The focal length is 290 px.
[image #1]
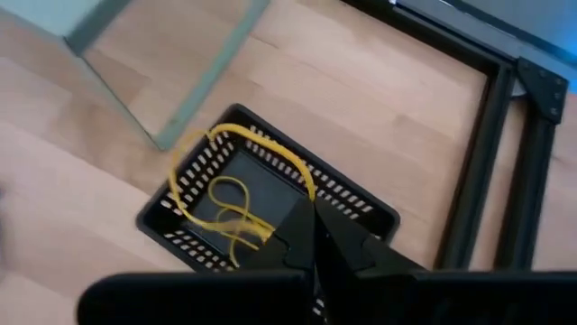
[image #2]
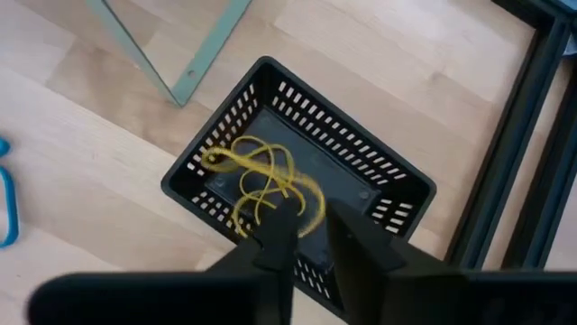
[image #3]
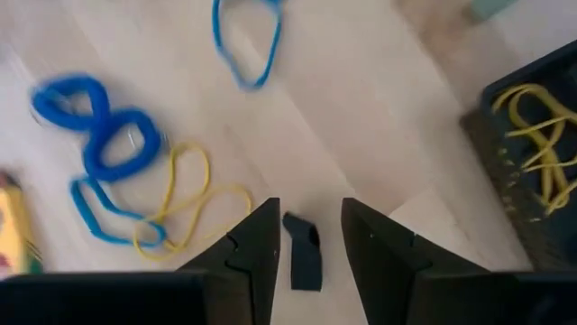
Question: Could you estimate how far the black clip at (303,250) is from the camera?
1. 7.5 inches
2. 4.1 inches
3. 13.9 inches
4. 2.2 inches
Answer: 1

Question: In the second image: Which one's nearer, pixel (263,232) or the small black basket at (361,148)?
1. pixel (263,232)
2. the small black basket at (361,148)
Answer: 1

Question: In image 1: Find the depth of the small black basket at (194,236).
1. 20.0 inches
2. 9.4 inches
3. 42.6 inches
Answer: 2

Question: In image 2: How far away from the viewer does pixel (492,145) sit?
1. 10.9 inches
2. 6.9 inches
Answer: 1

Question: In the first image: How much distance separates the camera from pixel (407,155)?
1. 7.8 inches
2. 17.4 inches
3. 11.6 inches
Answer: 3

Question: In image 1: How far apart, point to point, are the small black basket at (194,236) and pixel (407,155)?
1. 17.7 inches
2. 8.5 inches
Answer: 2

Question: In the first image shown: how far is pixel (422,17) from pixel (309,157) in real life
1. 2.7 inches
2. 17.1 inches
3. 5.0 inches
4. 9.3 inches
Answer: 4

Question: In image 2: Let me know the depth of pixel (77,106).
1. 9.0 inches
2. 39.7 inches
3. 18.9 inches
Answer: 1

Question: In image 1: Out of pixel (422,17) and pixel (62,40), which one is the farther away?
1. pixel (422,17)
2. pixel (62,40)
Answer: 1

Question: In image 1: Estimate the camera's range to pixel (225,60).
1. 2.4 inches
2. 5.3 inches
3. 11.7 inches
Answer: 3

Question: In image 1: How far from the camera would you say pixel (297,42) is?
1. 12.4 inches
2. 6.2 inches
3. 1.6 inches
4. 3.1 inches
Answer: 1

